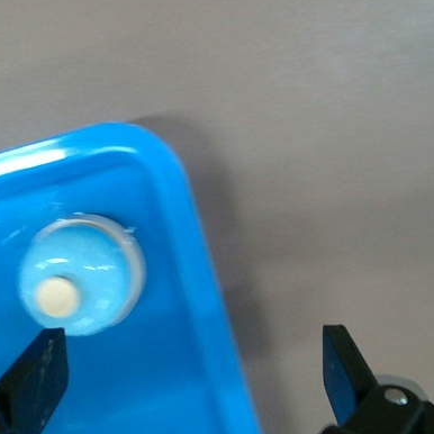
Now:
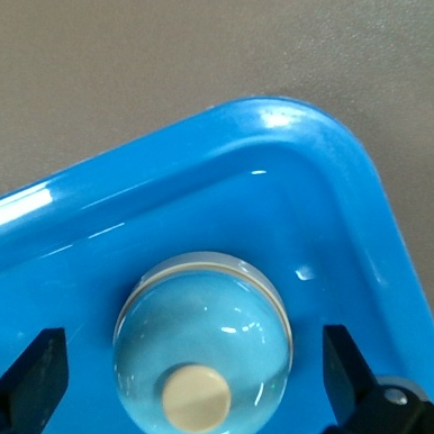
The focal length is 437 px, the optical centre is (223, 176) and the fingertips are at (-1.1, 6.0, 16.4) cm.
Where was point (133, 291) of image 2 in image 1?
[44, 230]
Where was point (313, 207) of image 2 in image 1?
[151, 198]
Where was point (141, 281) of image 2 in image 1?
[50, 225]
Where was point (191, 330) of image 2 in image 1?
[68, 259]
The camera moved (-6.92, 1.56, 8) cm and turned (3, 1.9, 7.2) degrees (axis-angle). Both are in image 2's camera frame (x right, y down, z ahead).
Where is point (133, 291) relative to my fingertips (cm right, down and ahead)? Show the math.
Match in image 1: (44, 230)
Lens distortion: small
Without the rotation = (44, 230) rotated by (-3, -1.9, -7.2) degrees = (35, 278)
Shift in x = 35 − 133 = -98 px
Pixels from centre = 35 − 223 = -188 px
Depth = (focal length × move right − pixels from centre × move ahead) / shift = (437 × (-6.92) − (-188) × 8) / (-98) = (-3024.04 − (-1504)) / (-98) = -1520.04 / (-98) = 15.5 cm
Right of the camera = (x − centre x) × depth / focal length = (133 − 223) × 15.5 / 437 = -3.2 cm
Down from the camera = (y − centre y) × depth / focal length = (291 − 176) × 15.5 / 437 = 4.1 cm
Offset = (right, down, depth) − fingertips = (-3.2, 4.1, 15.5) − (-1.1, 6.0, 16.4) = (-2.1, -1.9, -0.9) cm
If I closed now, would that point be between the fingertips? no
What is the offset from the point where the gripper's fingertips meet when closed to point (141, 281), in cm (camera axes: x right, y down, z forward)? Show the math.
Match in image 1: (50, 225)
Lens distortion: small
Without the rotation = (50, 225) rotated by (-3, -1.9, -7.2) degrees = (41, 272)
Shift in x = 41 − 141 = -100 px
Pixels from centre = 41 − 223 = -182 px
Depth = (focal length × move right − pixels from centre × move ahead) / shift = (437 × (-6.92) − (-182) × 8) / (-100) = (-3024.04 − (-1456)) / (-100) = -1568.04 / (-100) = 15.7 cm
Right of the camera = (x − centre x) × depth / focal length = (141 − 223) × 15.7 / 437 = -2.9 cm
Down from the camera = (y − centre y) × depth / focal length = (281 − 176) × 15.7 / 437 = 3.8 cm
Offset = (right, down, depth) − fingertips = (-2.9, 3.8, 15.7) − (-1.1, 6.0, 16.4) = (-1.8, -2.2, -0.7) cm
If I closed now, would that point be between the fingertips? no
